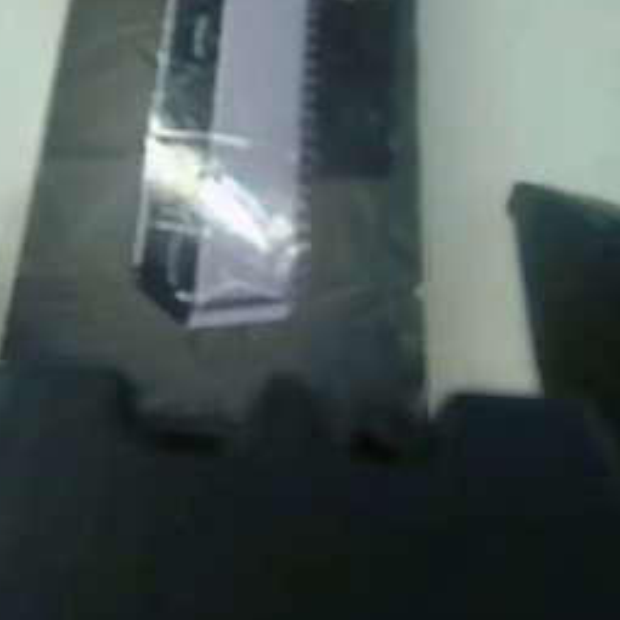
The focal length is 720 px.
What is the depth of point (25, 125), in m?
0.14
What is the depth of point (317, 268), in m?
0.09
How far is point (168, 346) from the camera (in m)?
0.09
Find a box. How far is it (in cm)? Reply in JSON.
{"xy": [220, 241], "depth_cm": 9.7}
